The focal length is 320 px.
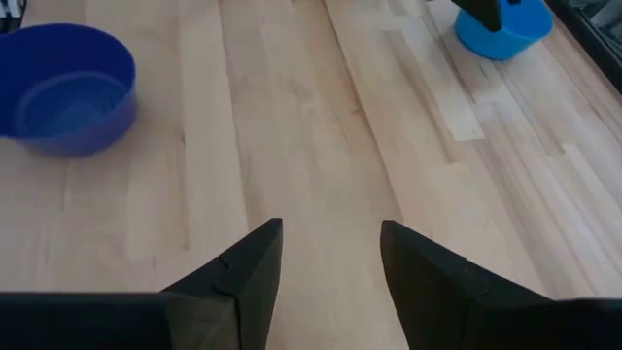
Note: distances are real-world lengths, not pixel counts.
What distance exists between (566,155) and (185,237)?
42.7 centimetres

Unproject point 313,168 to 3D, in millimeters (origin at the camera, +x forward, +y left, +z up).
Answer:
(309, -5, 8)

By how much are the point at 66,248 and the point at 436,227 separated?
1.028ft

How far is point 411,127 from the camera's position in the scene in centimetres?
35.3

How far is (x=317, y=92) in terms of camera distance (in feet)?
1.167

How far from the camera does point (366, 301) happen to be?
258mm

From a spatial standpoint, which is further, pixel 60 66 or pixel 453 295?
pixel 60 66

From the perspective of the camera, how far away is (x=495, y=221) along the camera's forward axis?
1.028ft

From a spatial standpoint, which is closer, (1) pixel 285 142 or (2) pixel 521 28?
(1) pixel 285 142

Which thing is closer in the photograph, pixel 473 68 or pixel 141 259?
pixel 141 259

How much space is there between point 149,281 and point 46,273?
73 millimetres

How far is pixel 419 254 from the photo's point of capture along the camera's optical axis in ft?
0.258

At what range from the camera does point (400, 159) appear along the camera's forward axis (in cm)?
33.0

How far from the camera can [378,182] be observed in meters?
0.313

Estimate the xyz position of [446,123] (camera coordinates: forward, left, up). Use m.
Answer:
(0.364, -0.159, 0.061)

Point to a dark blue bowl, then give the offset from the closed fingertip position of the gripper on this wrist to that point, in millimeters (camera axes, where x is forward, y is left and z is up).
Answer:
[63,87], offset (198, 250, 105)

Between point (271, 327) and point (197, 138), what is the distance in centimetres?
18.2

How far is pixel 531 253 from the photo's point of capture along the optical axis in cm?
30.2
